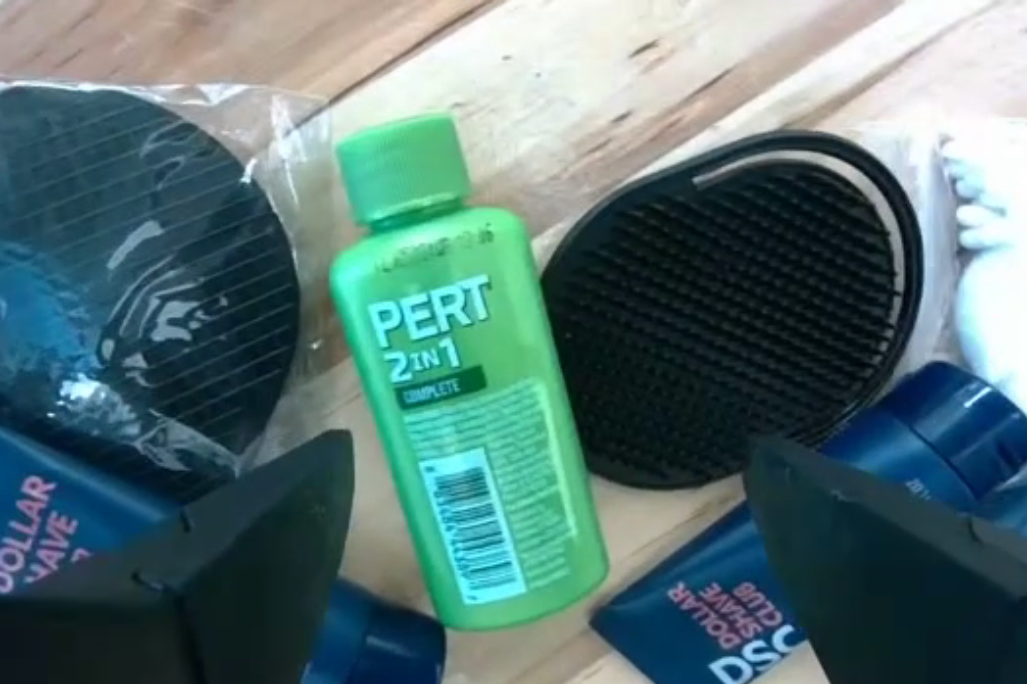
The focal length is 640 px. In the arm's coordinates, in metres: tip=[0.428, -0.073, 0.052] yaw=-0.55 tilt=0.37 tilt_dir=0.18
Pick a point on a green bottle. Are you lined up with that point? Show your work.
Green bottle: at (455, 392)
Going straight down, the gripper lands at: (529, 454)
Offset right in the picture ≈ -0.014 m
Offset up in the picture ≈ 0.013 m
Picture right, in the arm's axes = (cos(yaw), sin(yaw)) = (cos(-0.55), sin(-0.55)) = (0.853, -0.523)
Picture up, in the arm's axes = (-sin(yaw), cos(yaw)) = (0.523, 0.853)
Move = offset right × picture right + offset up × picture up = -0.014 × (0.853, -0.523) + 0.013 × (0.523, 0.853) = (-0.005, 0.018) m
Goal = tip + move = (0.428, -0.073) + (-0.005, 0.018) = (0.423, -0.055) m
Distance to move = √((-0.005)² + 0.018²) = 0.019 m
Lined up (within 0.02 m)? 0.019 < 0.02, so yes
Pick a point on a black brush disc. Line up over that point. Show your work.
Black brush disc: at (743, 312)
Going straight down, the gripper lands at: (529, 454)
Offset right in the picture ≈ 0.057 m
Offset up in the picture ≈ 0.026 m
Picture right, in the arm's axes = (cos(yaw), sin(yaw)) = (cos(-0.55), sin(-0.55)) = (0.853, -0.523)
Picture up, in the arm's axes = (-sin(yaw), cos(yaw)) = (0.523, 0.853)
Move = offset right × picture right + offset up × picture up = 0.057 × (0.853, -0.523) + 0.026 × (0.523, 0.853) = (0.062, -0.008) m
Goal = tip + move = (0.428, -0.073) + (0.062, -0.008) = (0.490, -0.081) m
Distance to move = √(0.062² + (-0.008)²) = 0.063 m
Lined up before moving (within 0.02 m)? 0.063 ≥ 0.02, so no
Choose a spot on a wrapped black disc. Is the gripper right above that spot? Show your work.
Wrapped black disc: at (75, 275)
Going straight down, the gripper lands at: (529, 454)
Offset right in the picture ≈ -0.080 m
Offset up in the picture ≈ 0.034 m
Picture right, in the arm's axes = (cos(yaw), sin(yaw)) = (cos(-0.55), sin(-0.55)) = (0.853, -0.523)
Picture up, in the arm's axes = (-sin(yaw), cos(yaw)) = (0.523, 0.853)
Move = offset right × picture right + offset up × picture up = -0.080 × (0.853, -0.523) + 0.034 × (0.523, 0.853) = (-0.050, 0.071) m
Goal = tip + move = (0.428, -0.073) + (-0.050, 0.071) = (0.378, -0.002) m
Distance to move = √((-0.050)² + 0.071²) = 0.087 m
Lined up (within 0.02 m)? 0.087 ≥ 0.02, so no
